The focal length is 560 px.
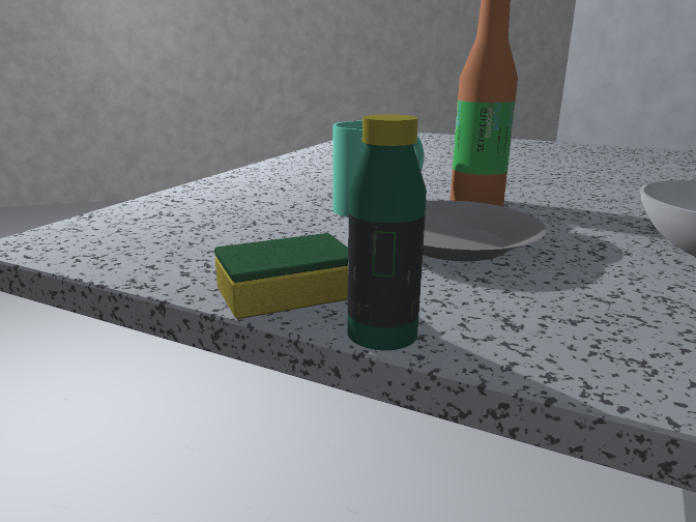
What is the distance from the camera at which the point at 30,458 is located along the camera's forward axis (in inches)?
45.91

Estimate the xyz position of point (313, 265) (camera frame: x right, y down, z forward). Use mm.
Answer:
(-23, 3, 376)

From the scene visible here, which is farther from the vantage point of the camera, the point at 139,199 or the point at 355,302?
the point at 139,199

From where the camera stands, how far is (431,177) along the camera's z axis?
0.78m

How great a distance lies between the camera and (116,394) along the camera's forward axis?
1.39 metres

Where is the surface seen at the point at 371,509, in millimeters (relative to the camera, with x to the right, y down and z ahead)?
(44, 466, 1059)

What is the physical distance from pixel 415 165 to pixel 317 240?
132 mm

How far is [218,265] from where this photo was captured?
39.7 cm

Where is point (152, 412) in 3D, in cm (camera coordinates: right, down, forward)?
(-46.4, 36.1, 132.2)

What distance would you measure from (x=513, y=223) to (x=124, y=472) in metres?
0.98

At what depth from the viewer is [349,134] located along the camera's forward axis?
1.847ft

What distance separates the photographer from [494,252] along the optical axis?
0.46 m

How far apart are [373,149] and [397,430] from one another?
1078 millimetres

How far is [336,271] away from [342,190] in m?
0.22

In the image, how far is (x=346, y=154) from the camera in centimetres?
57.2

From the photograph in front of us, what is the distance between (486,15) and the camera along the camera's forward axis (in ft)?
1.88

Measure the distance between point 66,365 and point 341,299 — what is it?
1381 millimetres

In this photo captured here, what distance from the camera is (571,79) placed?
5.828ft

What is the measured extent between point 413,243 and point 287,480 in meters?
0.94
